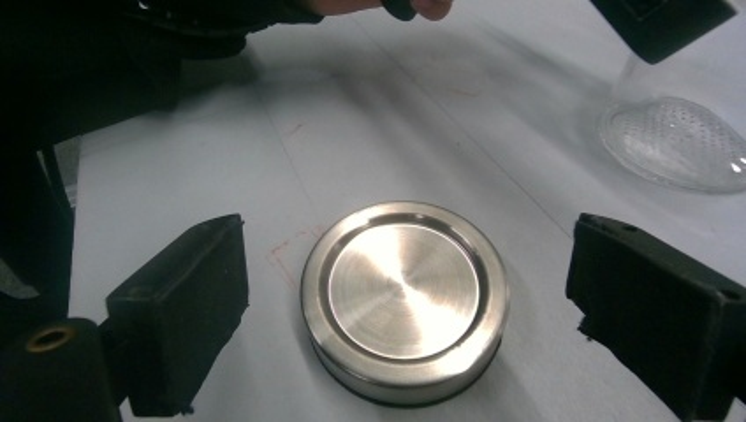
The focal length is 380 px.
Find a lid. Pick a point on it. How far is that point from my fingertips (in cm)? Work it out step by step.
Where the fingertips would meet: pixel (402, 232), depth ~ 11.2 cm
Lid: pixel (405, 287), depth ~ 13.2 cm
Forward = object depth - fingertip depth = 13.2 - 11.2 = 2.0 cm
Right of the fingertips ~ 0.3 cm
Down from the fingertips ~ 2.0 cm
Straight-line distance = sqrt(forward**2 + right**2 + down**2) = sqrt(2.0**2 + 0.3**2 + 2.0**2) = 2.8 cm
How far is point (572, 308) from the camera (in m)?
0.14
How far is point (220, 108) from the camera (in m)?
0.24
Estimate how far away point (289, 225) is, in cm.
17.5
